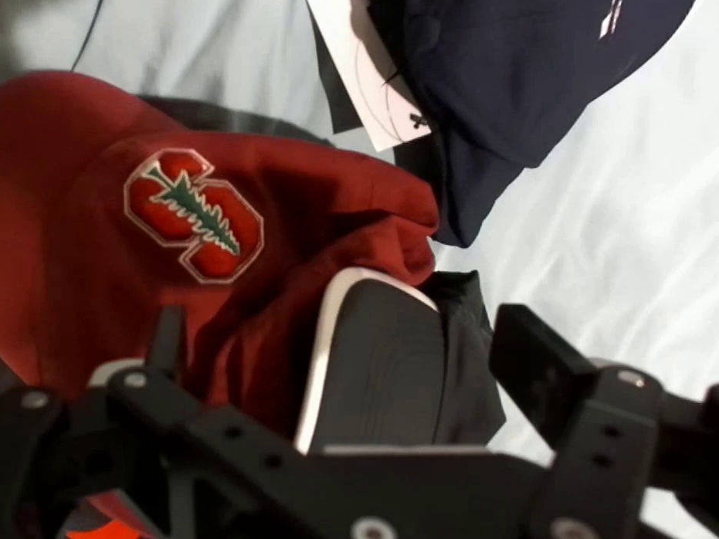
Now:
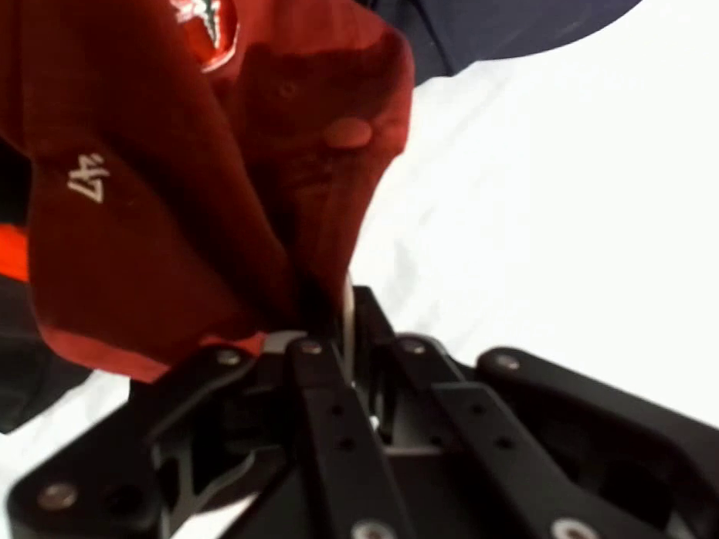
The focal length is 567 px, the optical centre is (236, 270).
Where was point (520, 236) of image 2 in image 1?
[649, 250]
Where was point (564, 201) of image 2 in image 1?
[681, 202]
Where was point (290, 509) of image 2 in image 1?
on the gripper
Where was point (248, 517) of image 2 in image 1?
on the gripper
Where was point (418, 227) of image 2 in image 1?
[546, 284]
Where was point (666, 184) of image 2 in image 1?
out of view
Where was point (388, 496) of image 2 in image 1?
on the gripper
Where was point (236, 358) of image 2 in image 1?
on the gripper
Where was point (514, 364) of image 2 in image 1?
on the gripper
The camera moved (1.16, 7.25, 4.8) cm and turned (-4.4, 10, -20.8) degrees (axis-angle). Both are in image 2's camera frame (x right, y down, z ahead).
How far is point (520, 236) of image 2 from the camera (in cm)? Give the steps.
Match in image 1: (649, 250)
Lens distortion: small
Without the rotation = (649, 250) rotated by (4.4, -10, 20.8) degrees = (504, 328)
Parallax in y = 328 − 236 = 92 px
Pixels from centre = 328 − 270 = 58 px
Depth = (focal length × move down − pixels from centre × move ahead) ÷ parallax = (567 × 7.25 − 58 × 4.8) ÷ 92 = (4110.75 − 278.4) ÷ 92 = 3832.35 ÷ 92 = 41.7 cm
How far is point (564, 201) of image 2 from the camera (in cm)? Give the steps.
Match in image 1: (681, 202)
Lens distortion: small
Without the rotation = (681, 202) rotated by (4.4, -10, 20.8) degrees = (544, 297)
Parallax in y = 297 − 201 = 96 px
Pixels from centre = 297 − 270 = 27 px
Depth = (focal length × move down − pixels from centre × move ahead) ÷ parallax = (567 × 7.25 − 27 × 4.8) ÷ 96 = (4110.75 − 129.6) ÷ 96 = 3981.15 ÷ 96 = 41.5 cm
